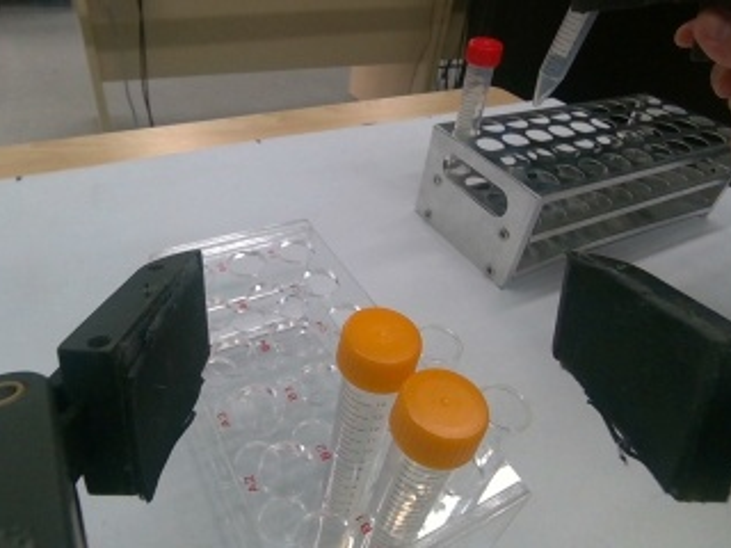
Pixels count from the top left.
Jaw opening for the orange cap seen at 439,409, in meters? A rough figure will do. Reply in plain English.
The estimated width of the orange cap seen at 439,409 is 0.02 m.
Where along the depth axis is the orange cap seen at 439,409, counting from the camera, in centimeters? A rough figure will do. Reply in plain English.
The orange cap seen at 439,409 lies at roughly 11 cm from the camera.
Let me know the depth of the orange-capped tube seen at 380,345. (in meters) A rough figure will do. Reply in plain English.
The orange-capped tube seen at 380,345 sits 0.12 m from the camera.
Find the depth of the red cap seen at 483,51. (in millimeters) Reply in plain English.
Along the camera's viewing axis, the red cap seen at 483,51 is 303 mm out.
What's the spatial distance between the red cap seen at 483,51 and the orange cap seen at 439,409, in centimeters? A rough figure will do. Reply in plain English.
Measured point to point, the red cap seen at 483,51 and the orange cap seen at 439,409 are 26 cm apart.
